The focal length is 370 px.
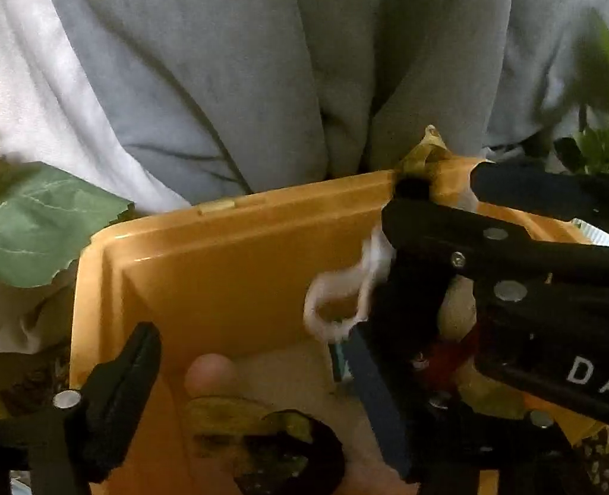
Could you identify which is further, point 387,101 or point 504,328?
point 387,101

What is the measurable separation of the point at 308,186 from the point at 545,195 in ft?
0.455

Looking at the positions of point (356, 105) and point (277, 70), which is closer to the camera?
point (277, 70)

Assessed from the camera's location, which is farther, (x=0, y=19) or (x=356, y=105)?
(x=356, y=105)

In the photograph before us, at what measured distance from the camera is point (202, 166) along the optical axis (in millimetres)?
287

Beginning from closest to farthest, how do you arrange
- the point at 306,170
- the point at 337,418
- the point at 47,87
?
the point at 47,87
the point at 337,418
the point at 306,170

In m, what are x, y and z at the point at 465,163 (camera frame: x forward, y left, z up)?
(0.254, -0.124, 0.062)

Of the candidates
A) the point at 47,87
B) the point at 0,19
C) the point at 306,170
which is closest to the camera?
the point at 0,19

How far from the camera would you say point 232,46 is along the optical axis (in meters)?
0.178

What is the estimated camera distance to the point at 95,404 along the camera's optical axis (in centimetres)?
6.9

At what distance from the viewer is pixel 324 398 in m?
0.252

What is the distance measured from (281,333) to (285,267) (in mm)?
66

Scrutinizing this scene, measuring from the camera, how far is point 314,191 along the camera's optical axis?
21.9cm

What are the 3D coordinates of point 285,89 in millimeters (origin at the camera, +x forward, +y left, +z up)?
(210, 10, 97)

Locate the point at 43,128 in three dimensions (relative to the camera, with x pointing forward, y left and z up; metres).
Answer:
(0.171, 0.156, 0.073)

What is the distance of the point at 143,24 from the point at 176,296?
0.167 m

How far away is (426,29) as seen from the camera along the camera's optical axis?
0.671 feet

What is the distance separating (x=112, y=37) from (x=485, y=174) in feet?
0.797

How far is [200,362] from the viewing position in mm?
232

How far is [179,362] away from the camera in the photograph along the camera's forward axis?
0.246 meters

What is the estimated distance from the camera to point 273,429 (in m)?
0.173

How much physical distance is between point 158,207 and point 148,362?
0.215 metres

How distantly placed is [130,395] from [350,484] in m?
0.160
